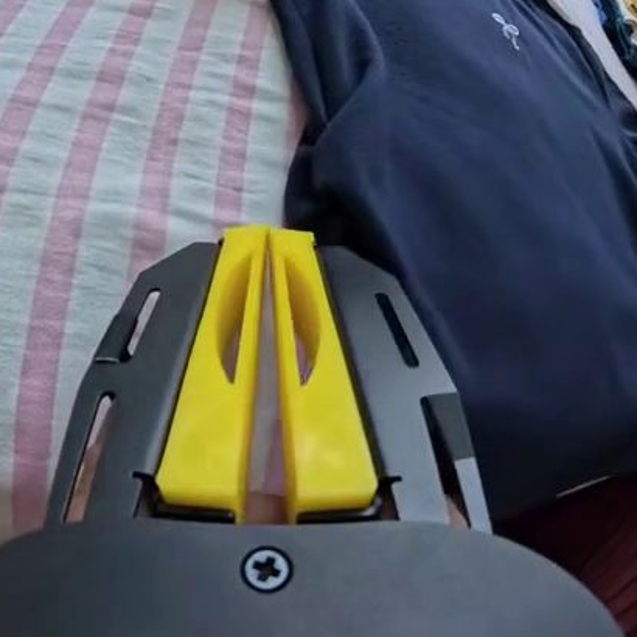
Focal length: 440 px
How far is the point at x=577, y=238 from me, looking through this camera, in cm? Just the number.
30.4
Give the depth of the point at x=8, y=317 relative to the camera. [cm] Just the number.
12.4
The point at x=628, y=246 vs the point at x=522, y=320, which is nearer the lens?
point at x=522, y=320
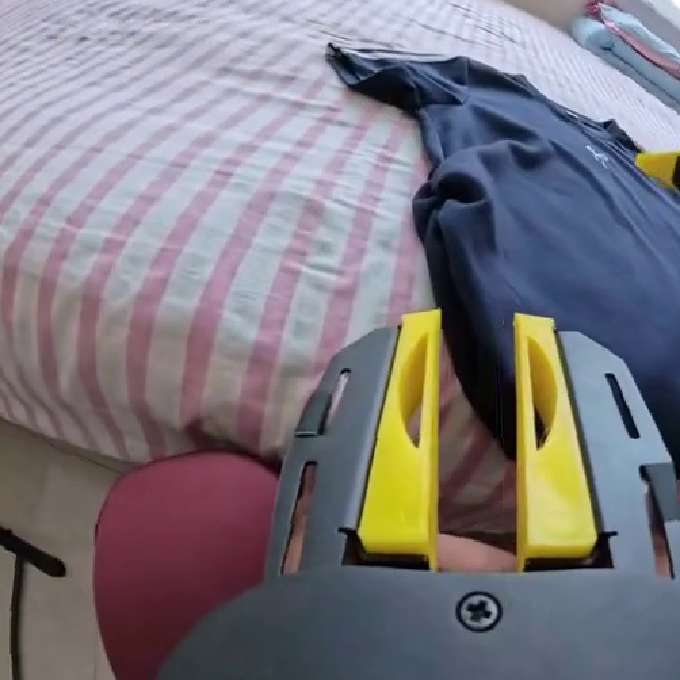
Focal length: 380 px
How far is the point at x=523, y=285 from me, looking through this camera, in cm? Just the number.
22.2
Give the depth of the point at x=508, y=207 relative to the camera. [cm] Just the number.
26.9
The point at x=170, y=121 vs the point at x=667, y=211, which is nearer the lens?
point at x=170, y=121
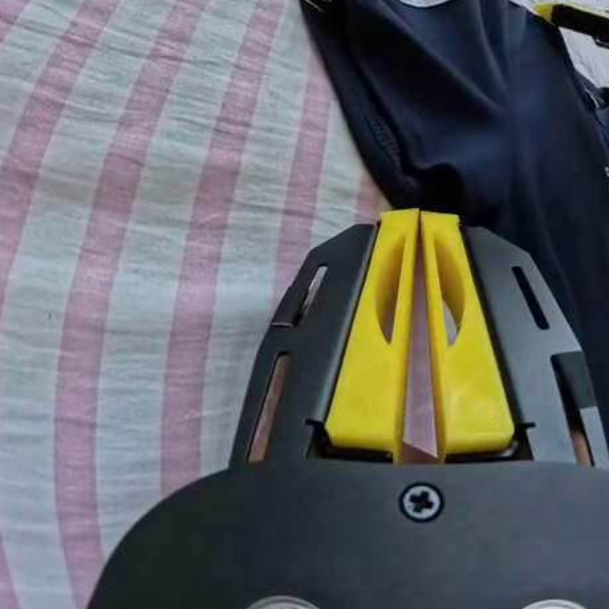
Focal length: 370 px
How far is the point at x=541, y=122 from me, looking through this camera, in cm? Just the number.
21.8
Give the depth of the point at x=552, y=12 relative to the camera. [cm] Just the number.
22.4
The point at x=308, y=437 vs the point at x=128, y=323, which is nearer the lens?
point at x=308, y=437
